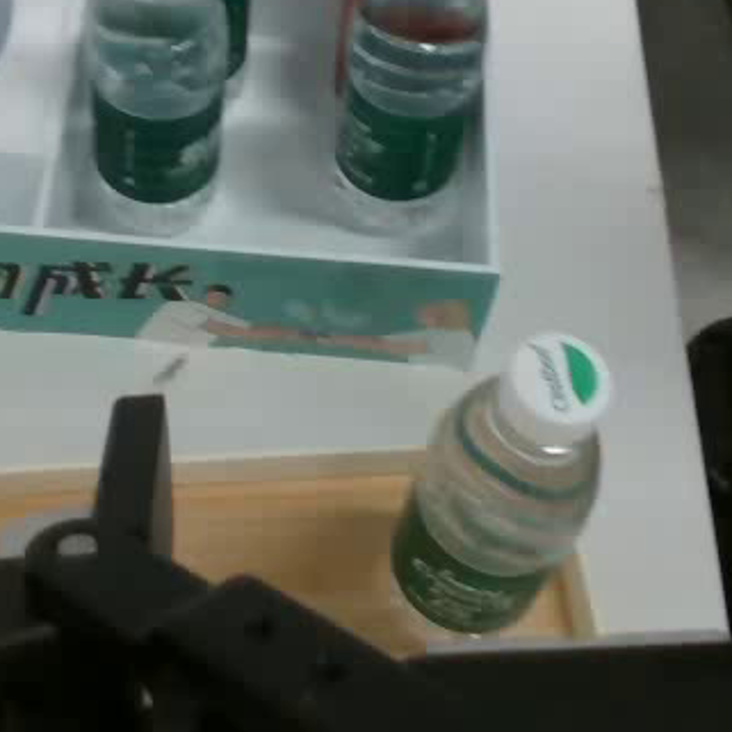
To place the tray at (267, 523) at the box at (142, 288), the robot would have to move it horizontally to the left in the image.
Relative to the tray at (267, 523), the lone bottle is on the right in the image.
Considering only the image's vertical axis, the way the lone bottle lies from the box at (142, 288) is down.
